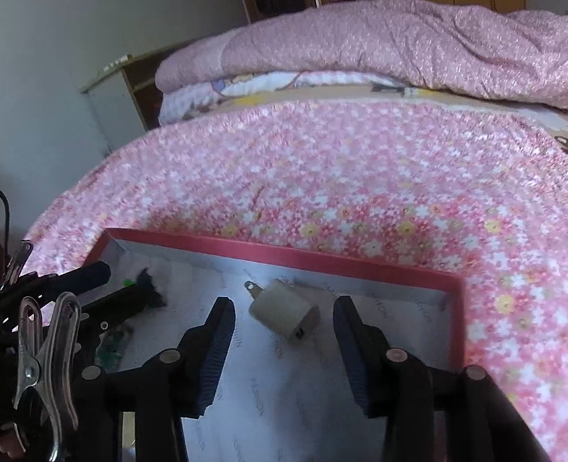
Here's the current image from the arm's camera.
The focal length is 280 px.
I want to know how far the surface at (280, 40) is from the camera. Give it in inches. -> 22.2 inches
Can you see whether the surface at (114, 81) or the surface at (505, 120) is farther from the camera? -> the surface at (114, 81)
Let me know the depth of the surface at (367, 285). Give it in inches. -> 5.6 inches
